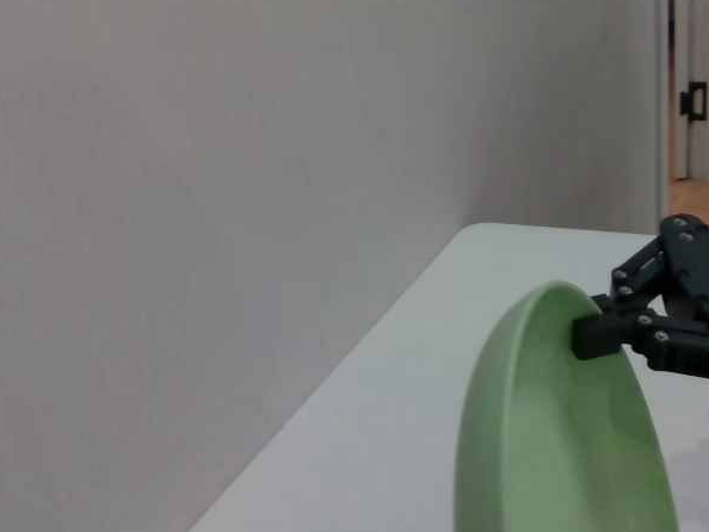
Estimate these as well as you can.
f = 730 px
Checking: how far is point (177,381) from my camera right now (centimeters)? Its depth is about 45.9cm.
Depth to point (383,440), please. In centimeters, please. Estimated at 51.9cm.
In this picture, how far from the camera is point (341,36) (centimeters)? Close to 56.2cm.
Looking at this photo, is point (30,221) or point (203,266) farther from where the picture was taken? Point (203,266) is farther.
